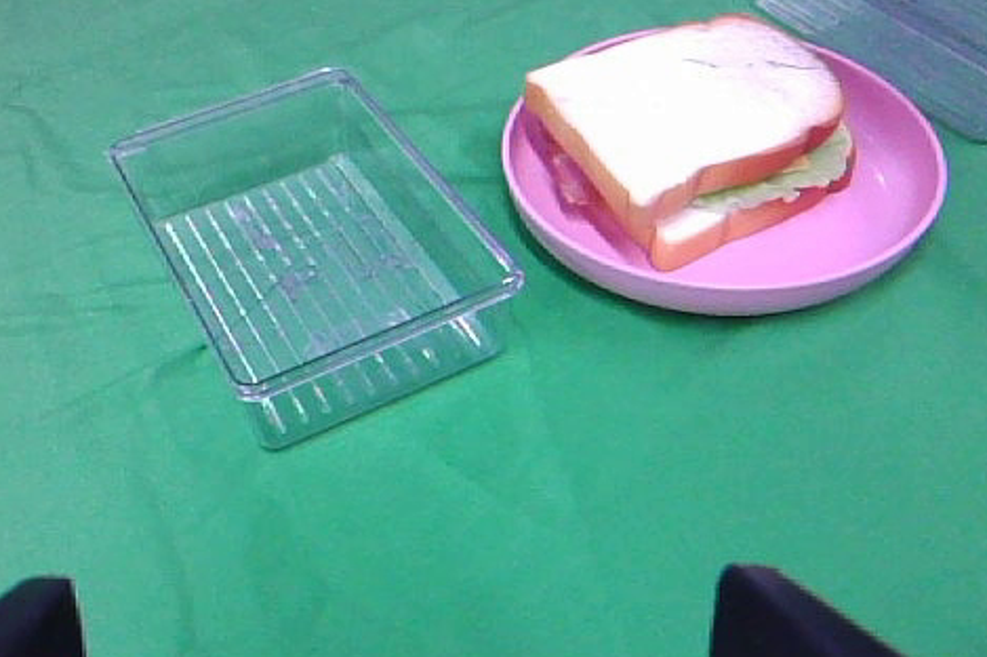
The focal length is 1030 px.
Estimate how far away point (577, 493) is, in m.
0.424
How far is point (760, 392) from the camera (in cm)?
45.2
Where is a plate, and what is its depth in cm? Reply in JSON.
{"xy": [842, 243], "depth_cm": 50.1}
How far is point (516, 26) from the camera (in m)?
0.653
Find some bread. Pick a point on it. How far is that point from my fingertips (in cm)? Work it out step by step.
Where the fingertips would meet: pixel (390, 643), depth ≈ 12.1 cm
Bread: pixel (678, 112), depth ≈ 50.3 cm
Forward = object depth − fingertip depth = 50.3 − 12.1 = 38.2 cm
Right of the fingertips ≈ 13.9 cm
Down from the fingertips ≈ -15.6 cm
Straight-line distance = √(forward² + right² + down²) = √(38.2² + 13.9² + (-15.6)²) = 43.5 cm
